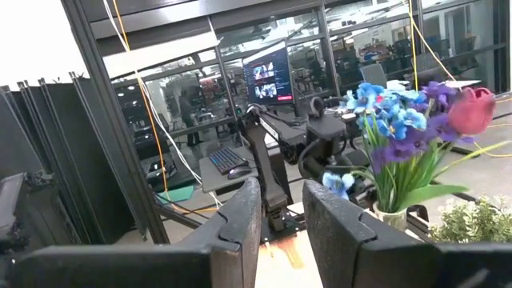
The gripper is, relative to the long leaf @ <430, 191> in this image, on the left.
best vertical move in the frame to get away from the long leaf @ <430, 191>: up
Increasing the gripper's distance from the vase @ <395, 217> requires a lateral move to the left.
